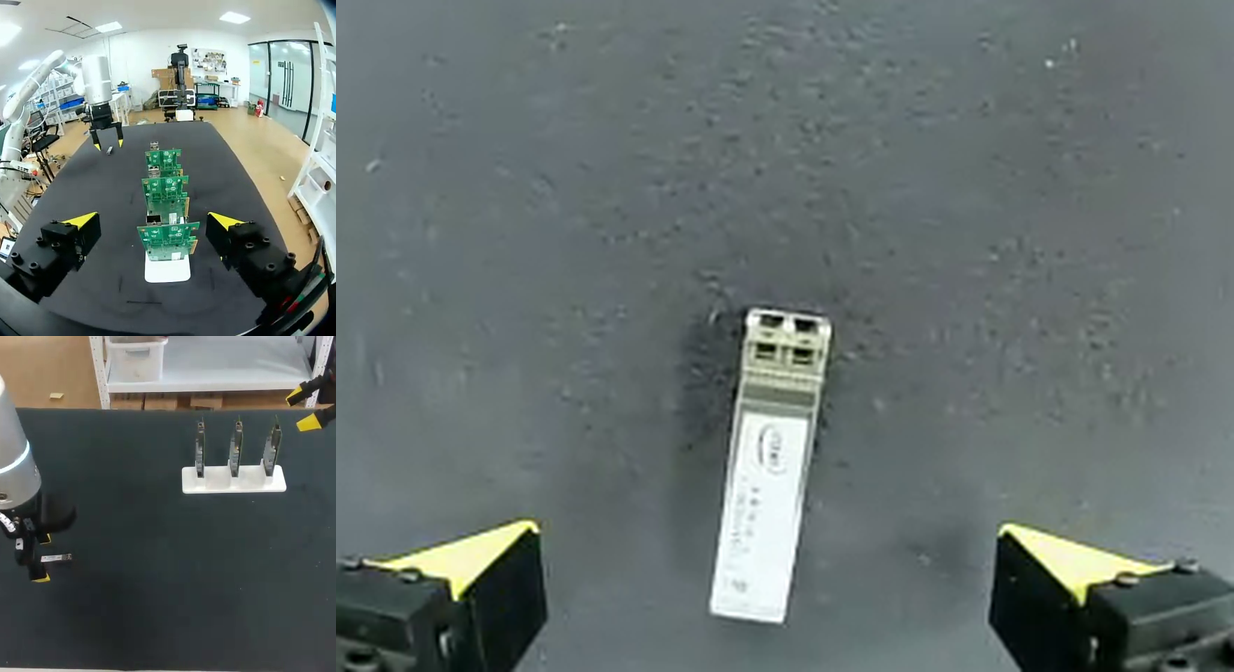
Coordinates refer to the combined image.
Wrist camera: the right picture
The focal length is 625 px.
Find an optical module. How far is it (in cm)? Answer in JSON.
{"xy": [766, 466], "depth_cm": 10.3}
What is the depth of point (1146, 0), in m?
0.115
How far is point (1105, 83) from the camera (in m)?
0.114
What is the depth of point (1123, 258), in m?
0.112
